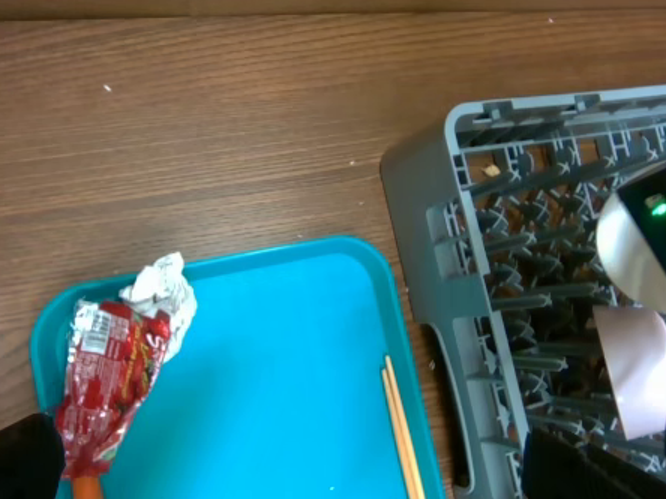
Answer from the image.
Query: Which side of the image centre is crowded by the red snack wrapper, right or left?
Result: left
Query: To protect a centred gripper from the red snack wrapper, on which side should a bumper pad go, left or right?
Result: left
